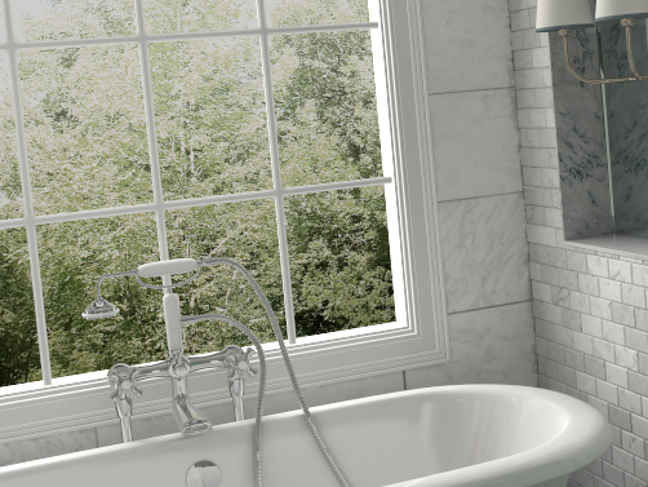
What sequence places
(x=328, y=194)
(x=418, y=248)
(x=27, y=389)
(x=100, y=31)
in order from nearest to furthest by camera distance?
1. (x=27, y=389)
2. (x=418, y=248)
3. (x=100, y=31)
4. (x=328, y=194)

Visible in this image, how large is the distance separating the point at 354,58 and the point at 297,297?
1.94 metres

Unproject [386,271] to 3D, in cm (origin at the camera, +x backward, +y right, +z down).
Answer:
(-929, 51, 23)

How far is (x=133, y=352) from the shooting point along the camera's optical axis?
8767 mm

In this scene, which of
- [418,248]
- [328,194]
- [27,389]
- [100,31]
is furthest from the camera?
[328,194]

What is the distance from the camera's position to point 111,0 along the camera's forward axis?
847 centimetres

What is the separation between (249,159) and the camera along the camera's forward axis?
888cm

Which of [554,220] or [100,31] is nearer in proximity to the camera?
[554,220]

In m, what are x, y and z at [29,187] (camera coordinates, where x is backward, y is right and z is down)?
(-3.51, -0.87, -0.17)

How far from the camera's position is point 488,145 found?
3.90 m

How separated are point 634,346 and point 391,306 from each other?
5965 millimetres

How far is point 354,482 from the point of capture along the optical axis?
139 inches

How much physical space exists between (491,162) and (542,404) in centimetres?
93

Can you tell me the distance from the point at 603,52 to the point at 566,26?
35 centimetres

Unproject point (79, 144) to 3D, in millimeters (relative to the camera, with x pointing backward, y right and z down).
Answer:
(-8507, -1766, -729)

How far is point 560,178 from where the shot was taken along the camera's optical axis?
368 cm

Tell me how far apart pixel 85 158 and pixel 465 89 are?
517cm

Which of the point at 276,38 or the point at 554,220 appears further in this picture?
the point at 276,38

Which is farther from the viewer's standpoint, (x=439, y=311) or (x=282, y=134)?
(x=282, y=134)

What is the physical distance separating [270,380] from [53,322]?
514 cm

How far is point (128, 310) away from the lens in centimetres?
873

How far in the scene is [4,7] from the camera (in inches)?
136

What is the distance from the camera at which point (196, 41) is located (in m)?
8.68
